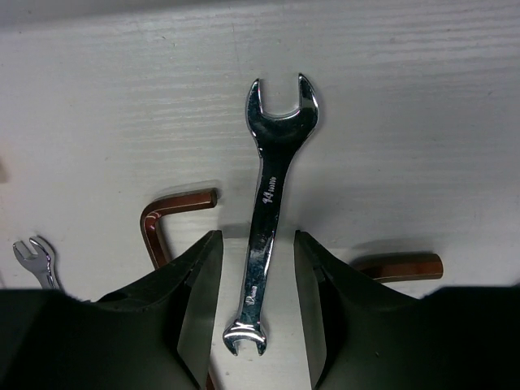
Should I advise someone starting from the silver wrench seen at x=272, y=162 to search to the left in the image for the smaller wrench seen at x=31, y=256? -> Yes.
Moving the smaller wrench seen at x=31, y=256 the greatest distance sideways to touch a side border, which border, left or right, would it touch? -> Right.
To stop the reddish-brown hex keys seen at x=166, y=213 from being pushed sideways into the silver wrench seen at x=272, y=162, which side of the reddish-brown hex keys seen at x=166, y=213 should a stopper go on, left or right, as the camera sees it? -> Right.
